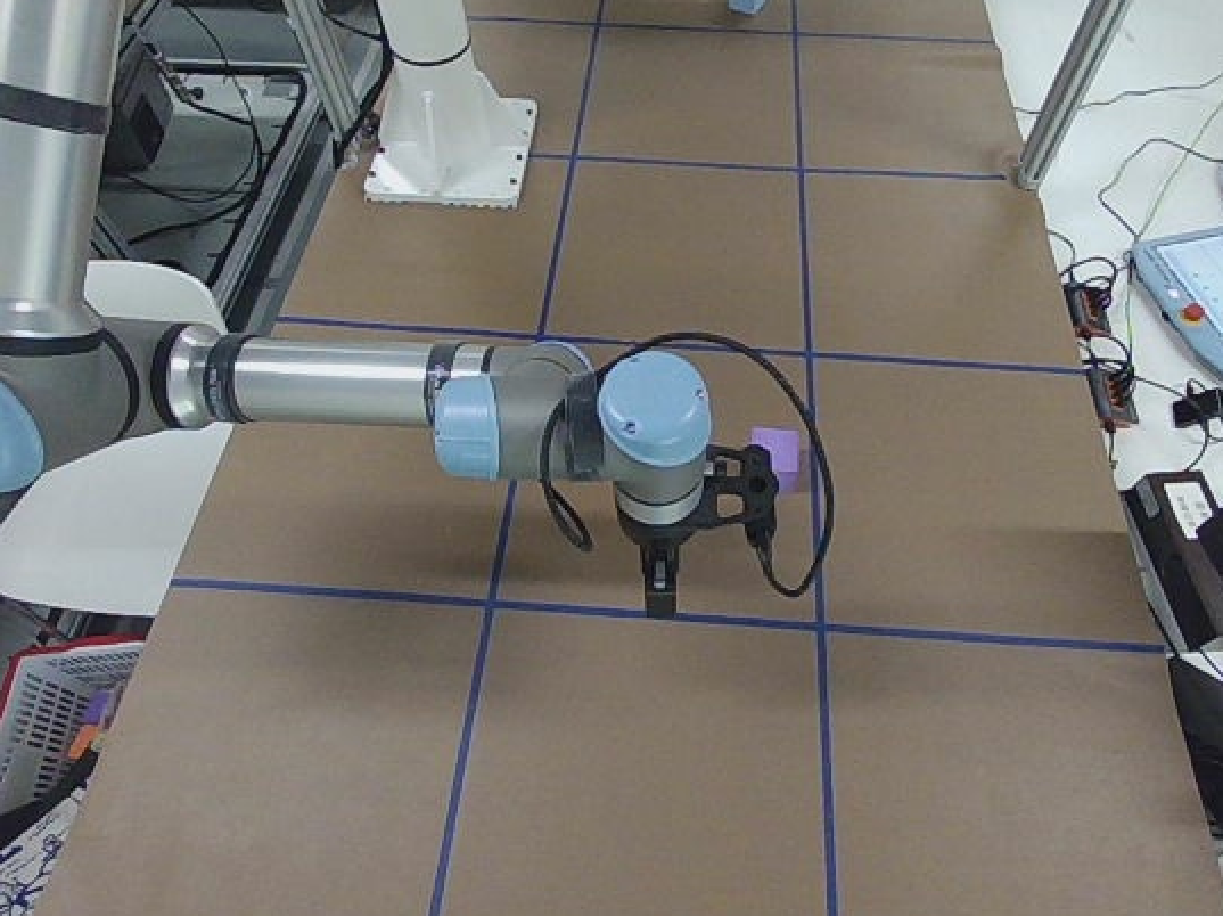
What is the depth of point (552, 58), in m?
1.639
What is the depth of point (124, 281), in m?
1.422
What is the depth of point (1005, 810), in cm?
89.2
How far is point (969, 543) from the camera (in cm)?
106.8
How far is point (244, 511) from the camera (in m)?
1.086
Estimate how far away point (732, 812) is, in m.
0.891
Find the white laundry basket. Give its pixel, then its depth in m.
(55, 700), 1.651 m
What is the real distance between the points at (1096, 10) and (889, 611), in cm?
87.5
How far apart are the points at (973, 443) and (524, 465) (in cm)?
76.9
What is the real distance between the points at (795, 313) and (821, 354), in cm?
8.3
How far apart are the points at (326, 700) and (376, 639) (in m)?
0.082
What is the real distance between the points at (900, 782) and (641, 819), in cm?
28.2
